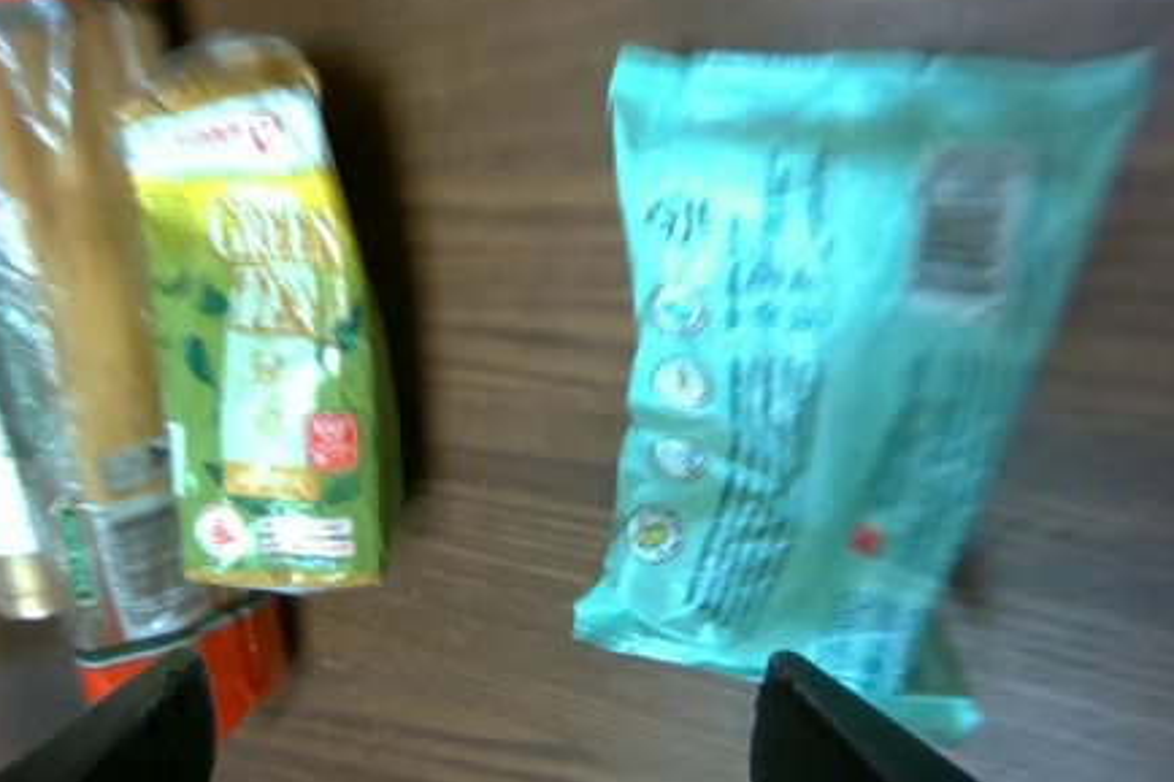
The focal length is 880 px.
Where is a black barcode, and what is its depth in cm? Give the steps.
Position in the image: (977, 177)
Edge pixels: (950, 297), (981, 146)
Apparent size = sqrt((981 - 950)**2 + (297 - 146)**2) = 154 px
Physical size ~ 2.5 cm
Distance = focal length * physical size / apparent size = 880 * 2.5 / 154 = 14.3 cm
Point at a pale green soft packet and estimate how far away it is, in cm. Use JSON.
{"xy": [861, 190], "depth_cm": 15.0}
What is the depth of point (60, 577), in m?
0.254
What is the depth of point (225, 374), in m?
0.221
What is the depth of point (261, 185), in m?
0.206
